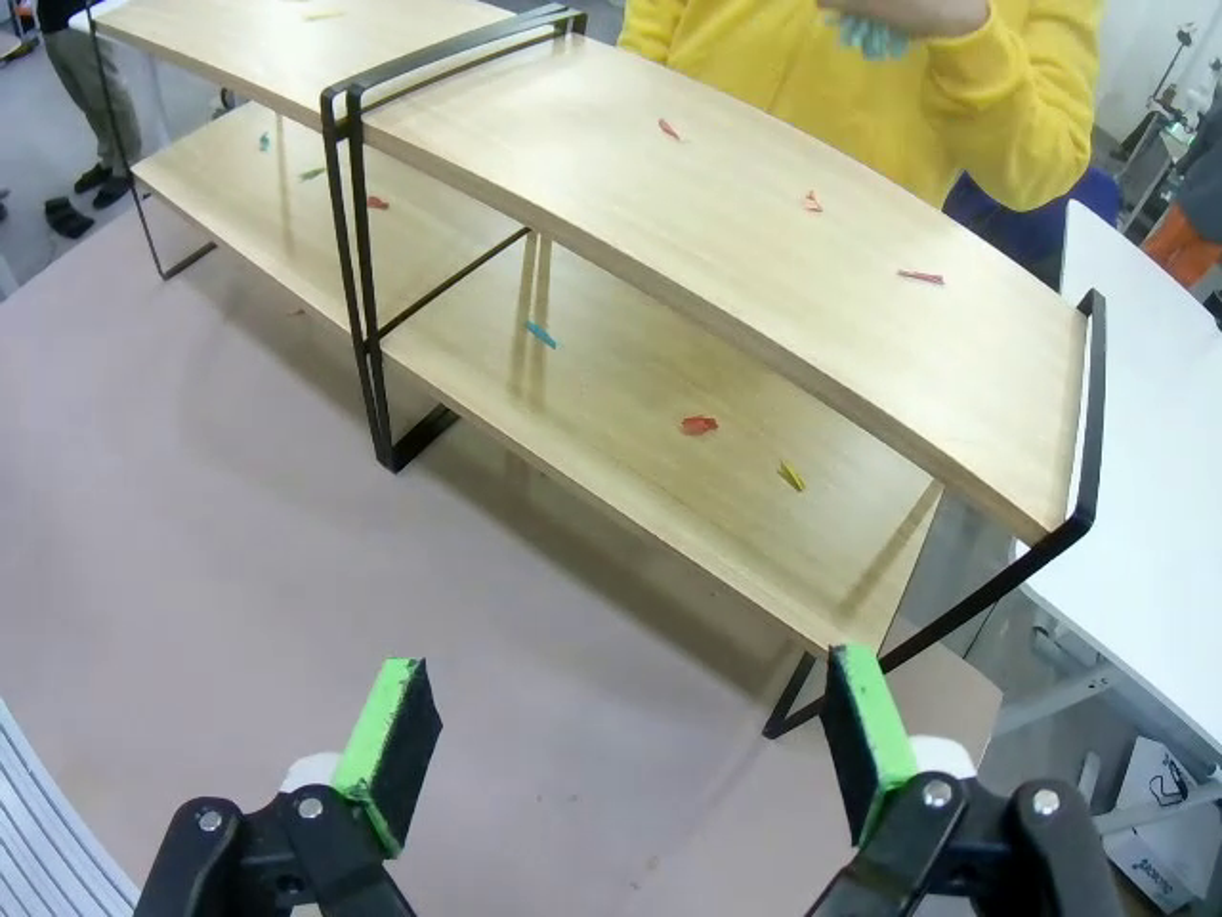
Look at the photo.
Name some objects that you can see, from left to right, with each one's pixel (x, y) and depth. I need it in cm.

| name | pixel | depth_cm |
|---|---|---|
| black shoe | [62, 216] | 176.8 |
| black shoe | [96, 176] | 187.9 |
| black shoe | [115, 188] | 188.7 |
| wooden shelf | [237, 178] | 55.7 |
| wooden shelf | [281, 56] | 36.1 |
| wooden shelf | [665, 425] | 47.1 |
| red candy wrapper | [697, 425] | 47.5 |
| wooden shelf | [764, 235] | 31.6 |
| white table | [1142, 587] | 66.8 |

